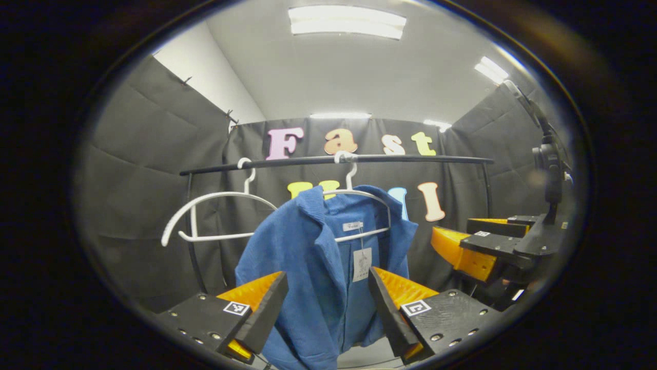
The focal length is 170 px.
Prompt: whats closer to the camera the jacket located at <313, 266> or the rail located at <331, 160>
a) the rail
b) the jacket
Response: b)

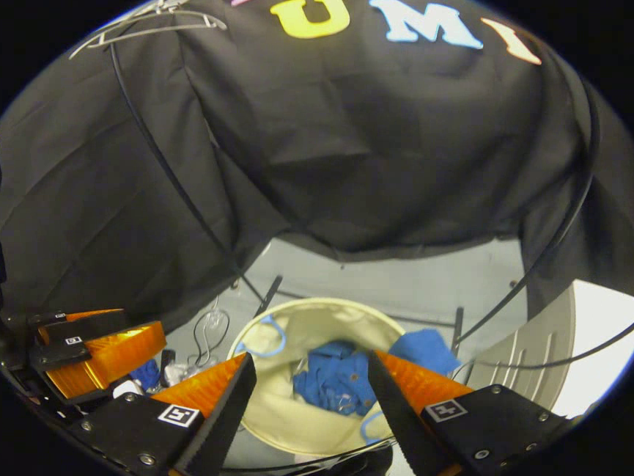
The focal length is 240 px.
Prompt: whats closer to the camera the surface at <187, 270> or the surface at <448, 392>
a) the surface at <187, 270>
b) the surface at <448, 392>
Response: b)

